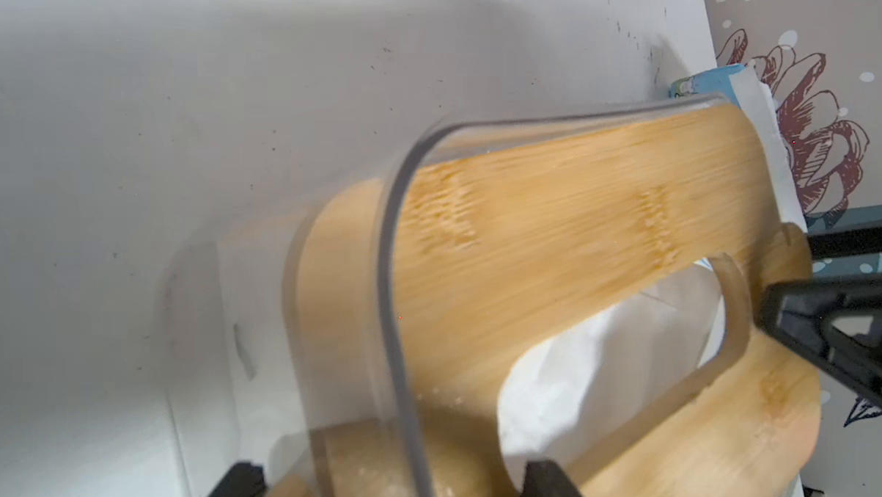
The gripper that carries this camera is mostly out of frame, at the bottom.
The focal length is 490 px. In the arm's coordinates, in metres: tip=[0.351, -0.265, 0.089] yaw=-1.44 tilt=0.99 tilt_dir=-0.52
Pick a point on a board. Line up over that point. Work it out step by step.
Board: at (582, 220)
Going straight down, the gripper lands at: (400, 481)
Gap right in the image ~ 0.033 m
Gap up in the image ~ 0.048 m
Image right, in the arm's axes = (cos(yaw), sin(yaw)) = (cos(-1.44), sin(-1.44)) = (0.130, -0.991)
Image up, in the arm's axes = (-sin(yaw), cos(yaw)) = (0.991, 0.130)
Move = gap right * image right + gap up * image up = 0.033 * (0.130, -0.991) + 0.048 * (0.991, 0.130) = (0.052, -0.026) m
New position = tip + move = (0.351, -0.265) + (0.052, -0.026) = (0.403, -0.291) m
Distance to move = sqrt(0.052**2 + (-0.026)**2) = 0.058 m
Lined up before the move (within 0.02 m)? 0.058 >= 0.02, so no
